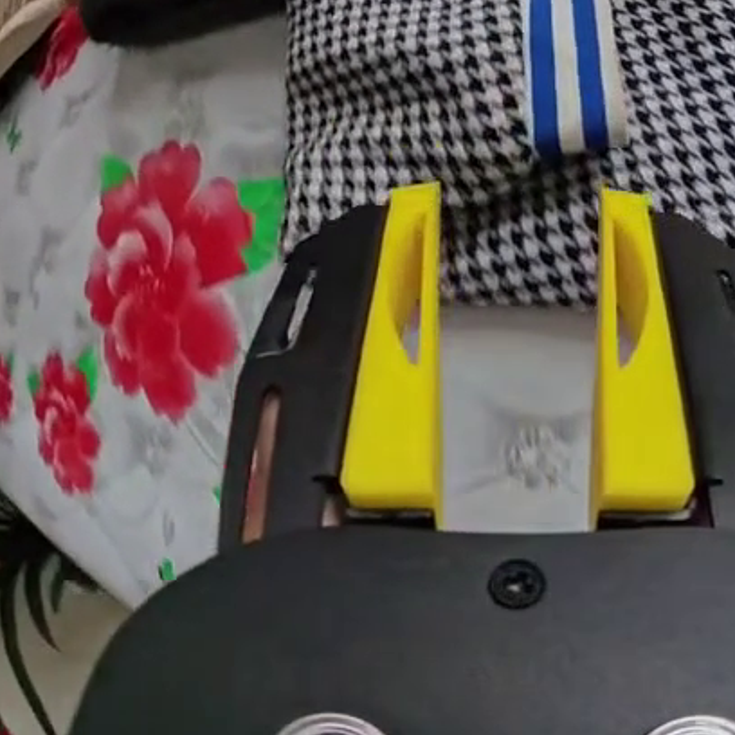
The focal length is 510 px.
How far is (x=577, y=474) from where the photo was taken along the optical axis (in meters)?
0.28

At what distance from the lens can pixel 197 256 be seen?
414mm

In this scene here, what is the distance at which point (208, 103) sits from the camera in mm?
403

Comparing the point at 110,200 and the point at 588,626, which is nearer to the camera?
the point at 588,626

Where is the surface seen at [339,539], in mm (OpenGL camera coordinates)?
(-4, -22, -65)

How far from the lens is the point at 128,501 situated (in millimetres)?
493

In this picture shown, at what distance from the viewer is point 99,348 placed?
1.633 feet

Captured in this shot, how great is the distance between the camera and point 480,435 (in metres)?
0.31

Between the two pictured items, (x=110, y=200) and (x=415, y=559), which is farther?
(x=110, y=200)

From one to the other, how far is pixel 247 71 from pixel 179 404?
28.2 cm

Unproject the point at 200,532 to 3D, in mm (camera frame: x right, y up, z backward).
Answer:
(-146, -145, -442)

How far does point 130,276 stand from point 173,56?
0.21 meters

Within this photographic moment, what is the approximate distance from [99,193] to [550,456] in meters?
0.48

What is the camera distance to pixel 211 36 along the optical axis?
0.40 m

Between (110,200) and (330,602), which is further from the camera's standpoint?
(110,200)

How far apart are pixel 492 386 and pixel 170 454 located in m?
0.30

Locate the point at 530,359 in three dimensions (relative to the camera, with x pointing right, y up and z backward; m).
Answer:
(0.093, 0.002, -0.289)

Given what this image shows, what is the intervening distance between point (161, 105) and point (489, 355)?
0.38 m

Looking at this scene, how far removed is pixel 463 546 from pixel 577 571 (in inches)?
0.53

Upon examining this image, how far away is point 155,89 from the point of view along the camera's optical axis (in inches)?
17.32

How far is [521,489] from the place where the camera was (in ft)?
0.99
